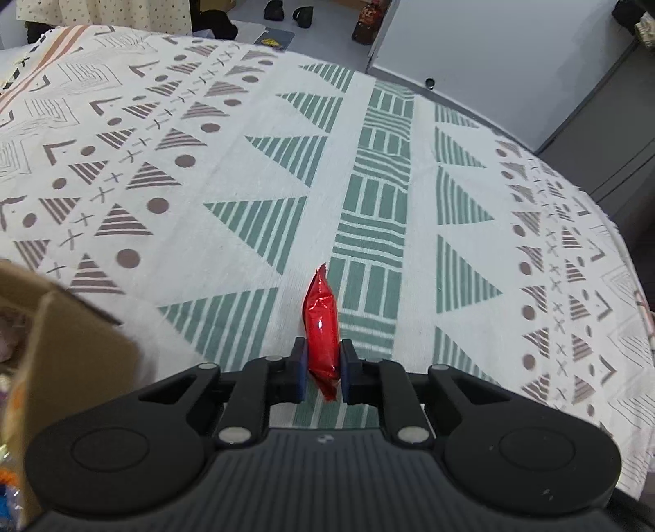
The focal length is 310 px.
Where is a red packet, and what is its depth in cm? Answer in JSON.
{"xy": [319, 307], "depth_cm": 15.4}
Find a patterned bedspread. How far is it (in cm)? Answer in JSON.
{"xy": [183, 181], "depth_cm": 20.9}
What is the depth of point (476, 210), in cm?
26.7
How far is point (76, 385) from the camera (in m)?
0.121
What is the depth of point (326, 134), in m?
0.269
